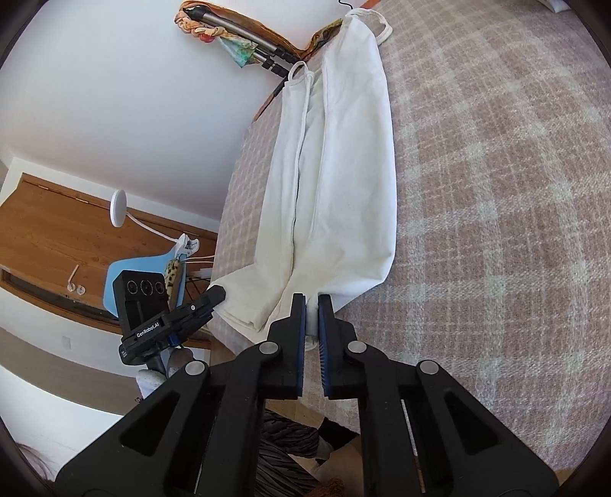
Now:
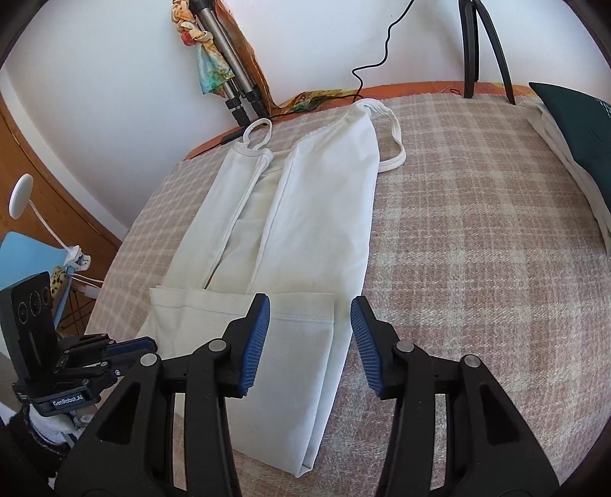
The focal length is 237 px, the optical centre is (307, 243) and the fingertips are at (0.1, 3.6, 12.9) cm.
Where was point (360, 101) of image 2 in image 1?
[349, 14]
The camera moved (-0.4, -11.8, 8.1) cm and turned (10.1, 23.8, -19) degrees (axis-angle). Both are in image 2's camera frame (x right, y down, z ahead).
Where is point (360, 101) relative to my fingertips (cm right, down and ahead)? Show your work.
Same point in image 1: (349, 14)
Lens distortion: too large to triangulate
Depth ~ 21.7 cm
Right of the camera ~ 5.8 cm
Down from the camera ~ -15.2 cm
From the fingertips = (right, down, depth) - fingertips = (5.8, -15.2, 21.7) - (0.1, 3.6, 12.9) = (5.7, -18.8, 8.8) cm
Between the fingers? no
